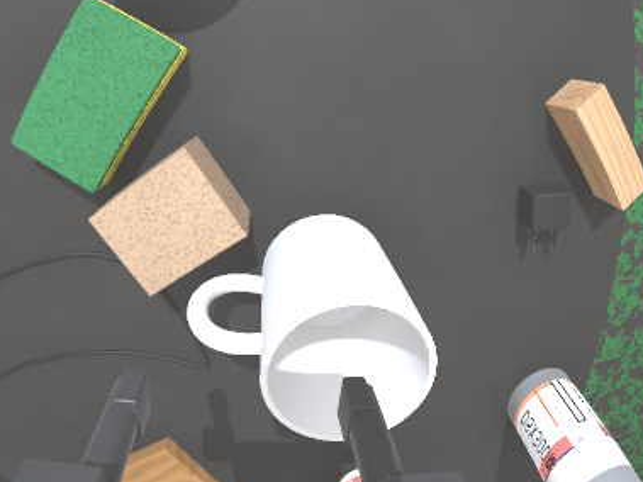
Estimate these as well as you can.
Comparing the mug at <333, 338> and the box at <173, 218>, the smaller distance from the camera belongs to the box.
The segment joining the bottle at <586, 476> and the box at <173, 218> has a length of 0.29 m.
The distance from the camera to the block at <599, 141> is 0.23 m.
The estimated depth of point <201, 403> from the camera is 0.31 m.
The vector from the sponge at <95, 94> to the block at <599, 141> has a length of 0.27 m.
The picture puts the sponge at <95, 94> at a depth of 0.20 m.
